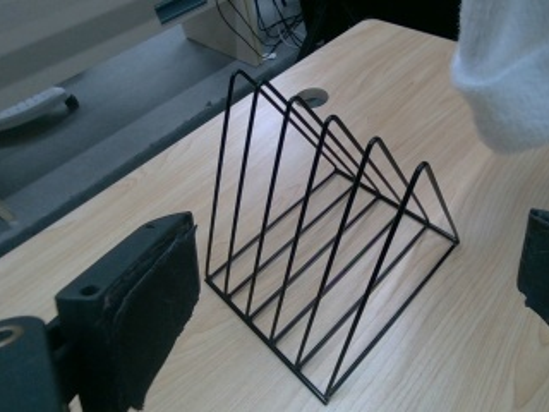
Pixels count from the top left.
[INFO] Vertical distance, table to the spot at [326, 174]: 0.0 cm.
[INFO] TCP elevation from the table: 21.9 cm.
